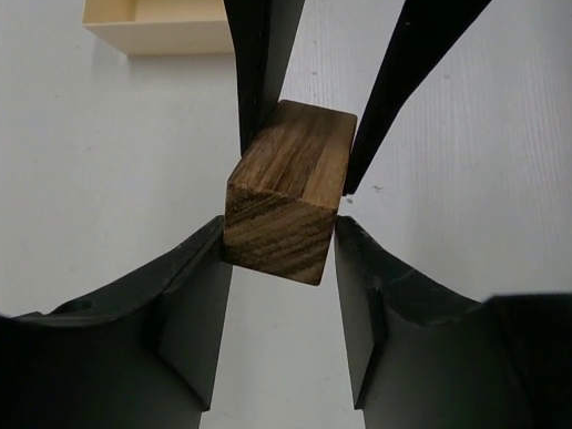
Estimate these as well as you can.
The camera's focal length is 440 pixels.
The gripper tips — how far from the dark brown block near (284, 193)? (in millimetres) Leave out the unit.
35
